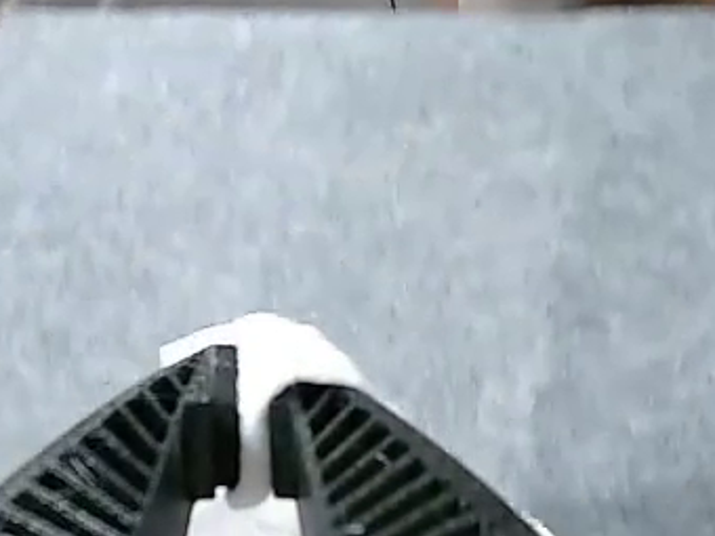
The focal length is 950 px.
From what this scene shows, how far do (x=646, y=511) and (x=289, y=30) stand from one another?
32.1 cm

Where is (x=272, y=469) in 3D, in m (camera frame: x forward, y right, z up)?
(0.128, -0.011, -0.026)

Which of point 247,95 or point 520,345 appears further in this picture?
point 247,95

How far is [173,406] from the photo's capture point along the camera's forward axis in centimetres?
12.2

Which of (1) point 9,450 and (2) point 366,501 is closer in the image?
(2) point 366,501

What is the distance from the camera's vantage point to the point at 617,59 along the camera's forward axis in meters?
0.461

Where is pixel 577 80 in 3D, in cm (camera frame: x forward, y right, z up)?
(46.2, 10.5, 8.9)

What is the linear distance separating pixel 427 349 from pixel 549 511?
81 mm

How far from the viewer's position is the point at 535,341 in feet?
1.281

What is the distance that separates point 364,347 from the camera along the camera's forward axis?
1.353 feet

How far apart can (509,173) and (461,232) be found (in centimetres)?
3.8

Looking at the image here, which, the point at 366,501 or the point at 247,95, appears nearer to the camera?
the point at 366,501

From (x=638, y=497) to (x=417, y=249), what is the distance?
0.141 meters

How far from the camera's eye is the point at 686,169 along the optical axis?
1.380 feet

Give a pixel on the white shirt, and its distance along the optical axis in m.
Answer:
[247,446], 0.128 m

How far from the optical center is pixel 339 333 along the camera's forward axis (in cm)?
42.0

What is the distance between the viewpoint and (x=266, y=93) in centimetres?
51.7

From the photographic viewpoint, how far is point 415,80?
490 mm
